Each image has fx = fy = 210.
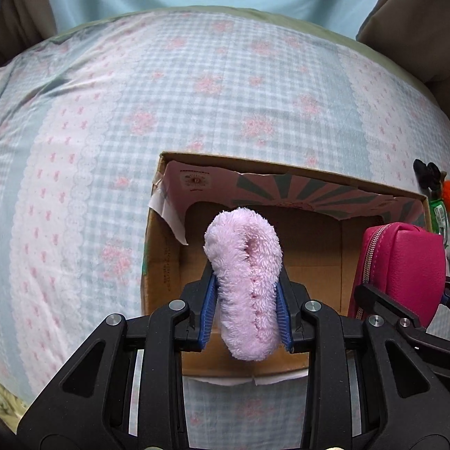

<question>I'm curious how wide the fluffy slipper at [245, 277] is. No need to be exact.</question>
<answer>A gripper closing on the fluffy slipper at [245, 277] needs an opening of about 3 cm.</answer>
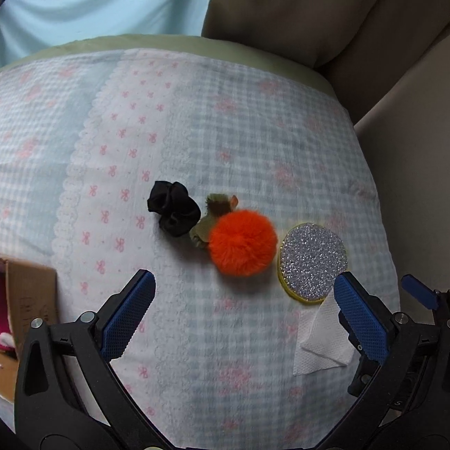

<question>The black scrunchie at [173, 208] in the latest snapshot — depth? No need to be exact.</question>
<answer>The estimated depth of the black scrunchie at [173, 208] in the latest snapshot from the camera is 20 cm.</answer>
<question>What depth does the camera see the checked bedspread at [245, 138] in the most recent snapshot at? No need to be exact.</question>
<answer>From the lens, the checked bedspread at [245, 138] in the most recent snapshot is about 31 cm away.</answer>
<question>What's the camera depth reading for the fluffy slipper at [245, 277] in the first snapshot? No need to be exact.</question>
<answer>The depth at the fluffy slipper at [245, 277] in the first snapshot is 9 cm.</answer>
